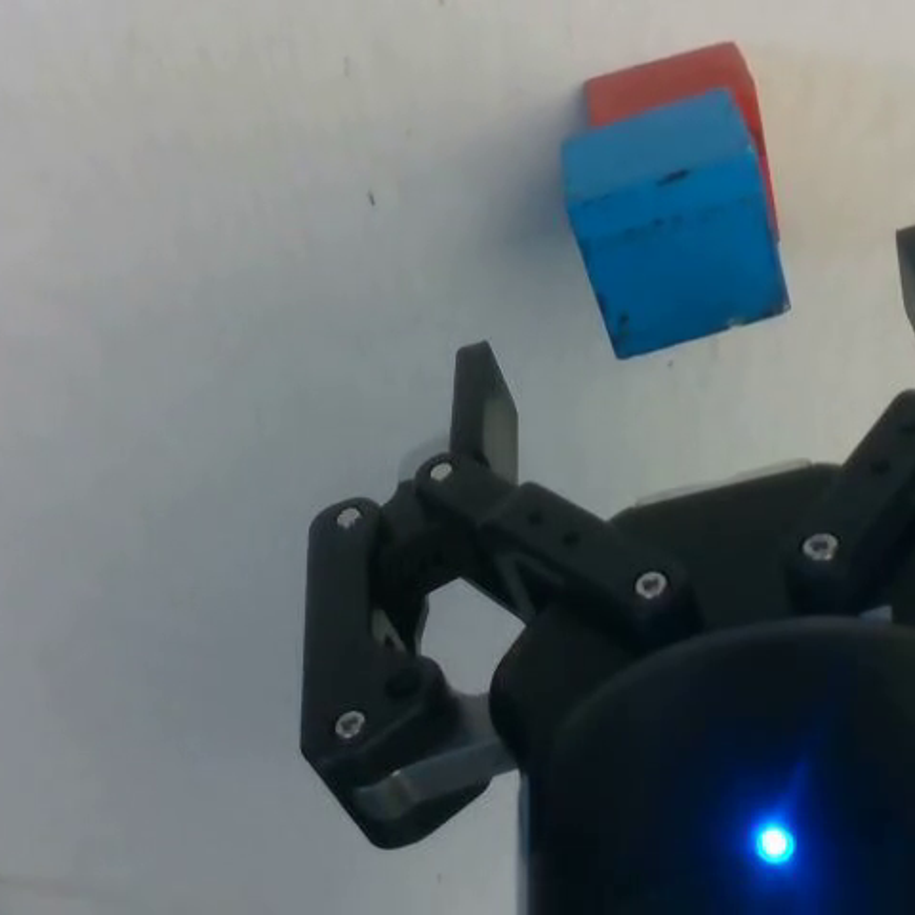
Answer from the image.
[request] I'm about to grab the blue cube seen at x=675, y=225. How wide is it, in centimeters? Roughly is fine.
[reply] 5 cm.
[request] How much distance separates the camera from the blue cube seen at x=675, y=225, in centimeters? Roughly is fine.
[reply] 30 cm.
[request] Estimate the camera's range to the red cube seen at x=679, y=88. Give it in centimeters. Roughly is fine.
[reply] 34 cm.
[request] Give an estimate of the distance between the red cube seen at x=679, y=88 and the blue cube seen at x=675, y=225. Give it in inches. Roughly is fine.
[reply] 3 in.
